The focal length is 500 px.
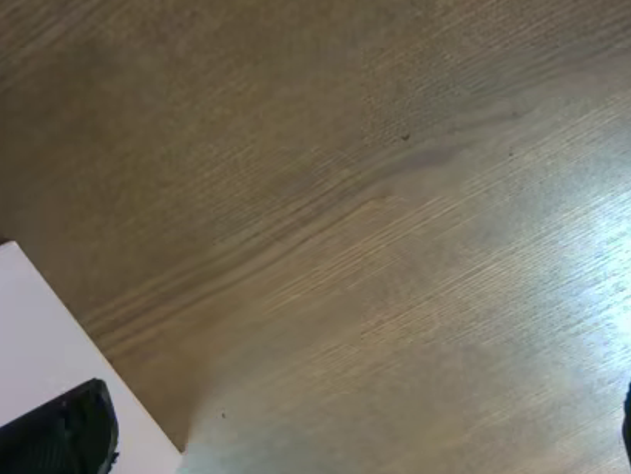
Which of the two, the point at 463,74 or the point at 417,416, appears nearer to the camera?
the point at 463,74

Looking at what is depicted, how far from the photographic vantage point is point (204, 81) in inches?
11.60

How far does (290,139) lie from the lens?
30.1 cm

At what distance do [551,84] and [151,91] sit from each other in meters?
0.235

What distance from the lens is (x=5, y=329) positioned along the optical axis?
0.952 ft

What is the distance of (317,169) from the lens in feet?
1.001

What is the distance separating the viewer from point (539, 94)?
0.285m

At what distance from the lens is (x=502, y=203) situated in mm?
304

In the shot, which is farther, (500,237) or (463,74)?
(500,237)

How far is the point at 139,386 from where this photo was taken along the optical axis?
0.354 metres

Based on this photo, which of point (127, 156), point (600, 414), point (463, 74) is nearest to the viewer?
point (463, 74)

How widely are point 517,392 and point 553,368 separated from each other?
0.030m

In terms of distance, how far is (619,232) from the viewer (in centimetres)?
30.5

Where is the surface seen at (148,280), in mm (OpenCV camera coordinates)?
(-106, 28, 331)

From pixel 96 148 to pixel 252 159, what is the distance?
0.307ft

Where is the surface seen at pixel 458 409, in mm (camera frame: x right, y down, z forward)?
(101, 121, 346)

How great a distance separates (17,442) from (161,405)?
303 mm

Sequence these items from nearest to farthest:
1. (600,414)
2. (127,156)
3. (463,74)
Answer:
(463,74) < (127,156) < (600,414)

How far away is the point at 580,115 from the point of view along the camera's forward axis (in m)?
0.286

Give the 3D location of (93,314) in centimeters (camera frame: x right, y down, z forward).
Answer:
(-14.4, 5.0, 34.0)

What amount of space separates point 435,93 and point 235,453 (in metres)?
0.281

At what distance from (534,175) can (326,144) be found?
130 millimetres
